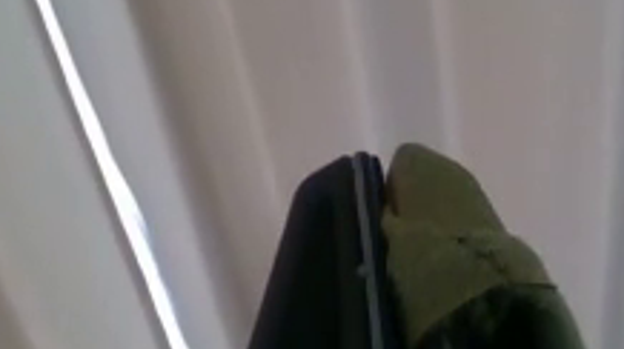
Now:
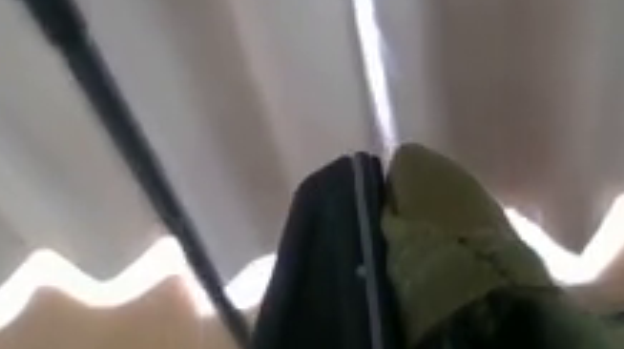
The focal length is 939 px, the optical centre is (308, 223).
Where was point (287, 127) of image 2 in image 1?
out of view
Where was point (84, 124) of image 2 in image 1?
out of view
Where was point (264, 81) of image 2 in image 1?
out of view
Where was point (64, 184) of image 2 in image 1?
out of view
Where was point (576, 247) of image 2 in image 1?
out of view
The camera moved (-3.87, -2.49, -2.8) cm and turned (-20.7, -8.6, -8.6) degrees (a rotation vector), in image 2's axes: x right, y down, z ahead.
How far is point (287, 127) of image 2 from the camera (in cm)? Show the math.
In image 1: out of view, so can't triangulate
Depth: about 102.8 cm
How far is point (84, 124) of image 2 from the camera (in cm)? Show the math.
In image 1: out of view, so can't triangulate
Depth: about 100.8 cm
